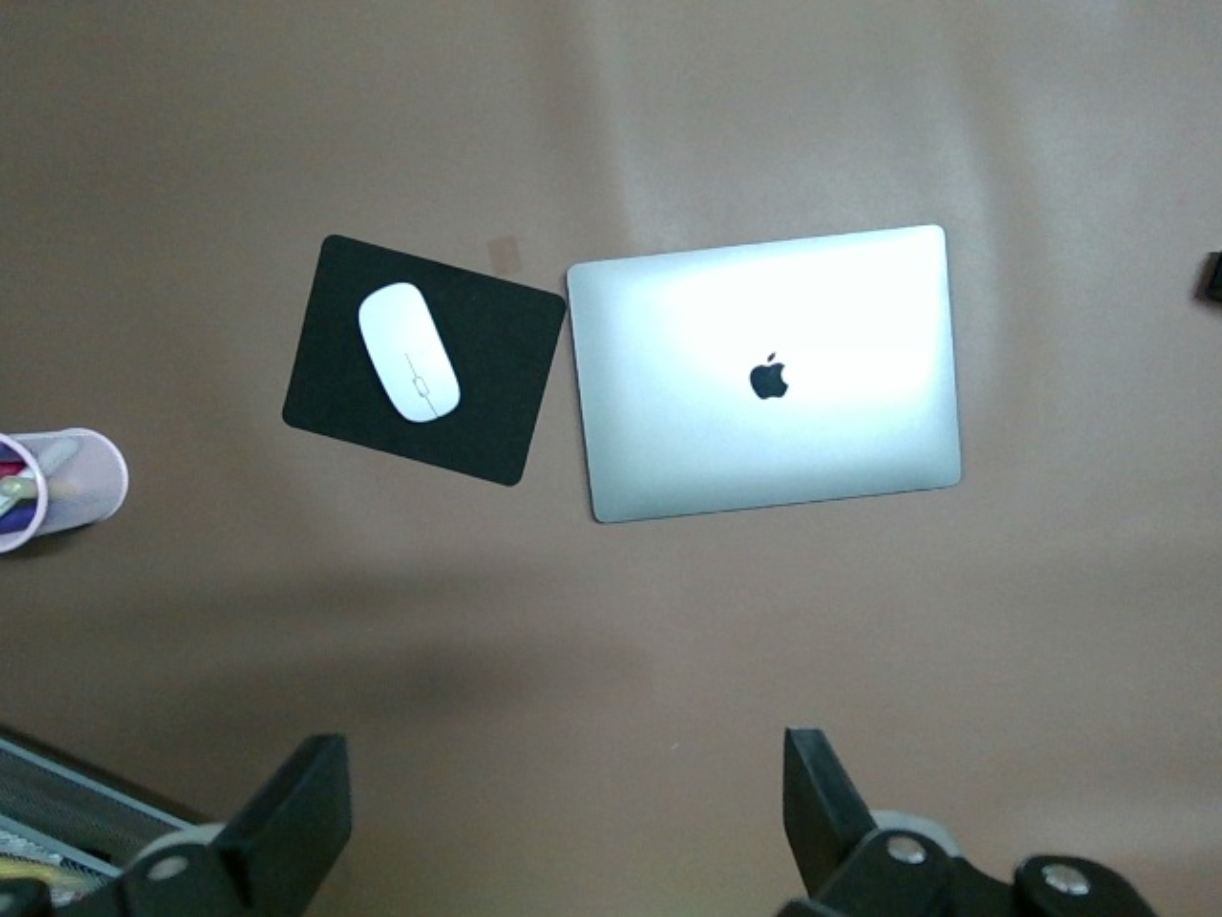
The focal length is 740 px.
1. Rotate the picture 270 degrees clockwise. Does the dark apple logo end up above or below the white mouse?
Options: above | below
above
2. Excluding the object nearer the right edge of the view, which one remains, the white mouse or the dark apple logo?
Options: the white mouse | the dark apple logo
the white mouse
